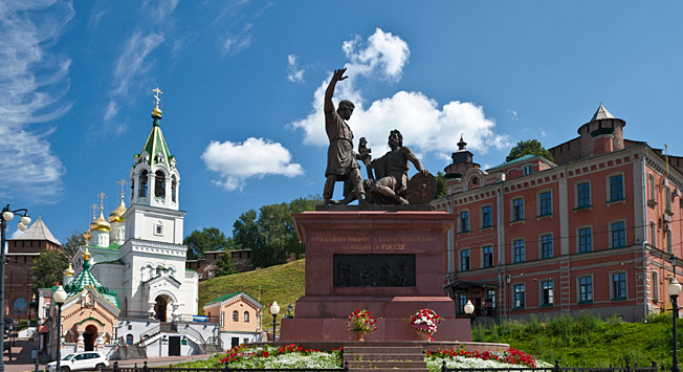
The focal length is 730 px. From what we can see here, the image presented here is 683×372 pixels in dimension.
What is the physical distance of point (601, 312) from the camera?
1737 inches

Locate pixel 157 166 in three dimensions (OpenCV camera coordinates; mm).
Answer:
(-19632, -2125, 78312)

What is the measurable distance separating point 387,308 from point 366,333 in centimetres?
119

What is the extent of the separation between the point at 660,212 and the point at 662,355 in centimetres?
1858

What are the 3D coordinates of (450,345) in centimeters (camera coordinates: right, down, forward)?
(243, 354, 1630)

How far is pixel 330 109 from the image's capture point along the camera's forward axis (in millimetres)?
19875

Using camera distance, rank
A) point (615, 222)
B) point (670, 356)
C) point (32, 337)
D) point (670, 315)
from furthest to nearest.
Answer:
point (32, 337) → point (615, 222) → point (670, 315) → point (670, 356)

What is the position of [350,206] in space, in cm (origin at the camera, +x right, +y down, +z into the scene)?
(23, 54, 1884)

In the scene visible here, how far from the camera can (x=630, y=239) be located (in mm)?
43875

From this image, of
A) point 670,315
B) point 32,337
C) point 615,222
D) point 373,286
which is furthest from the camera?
point 32,337

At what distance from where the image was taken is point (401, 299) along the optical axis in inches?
706

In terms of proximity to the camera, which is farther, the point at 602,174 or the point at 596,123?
the point at 596,123

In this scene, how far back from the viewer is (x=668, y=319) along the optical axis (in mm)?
36938

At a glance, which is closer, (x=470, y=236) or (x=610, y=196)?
(x=610, y=196)

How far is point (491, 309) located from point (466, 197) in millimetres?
8638

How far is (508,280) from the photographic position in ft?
133

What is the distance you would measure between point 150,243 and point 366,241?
6190cm

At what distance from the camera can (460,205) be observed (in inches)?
2189

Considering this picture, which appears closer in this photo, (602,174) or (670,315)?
(670,315)

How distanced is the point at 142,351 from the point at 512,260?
1144 inches

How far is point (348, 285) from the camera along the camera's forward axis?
18.2 m

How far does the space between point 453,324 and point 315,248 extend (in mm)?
3840

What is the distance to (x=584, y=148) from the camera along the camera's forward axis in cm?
6338
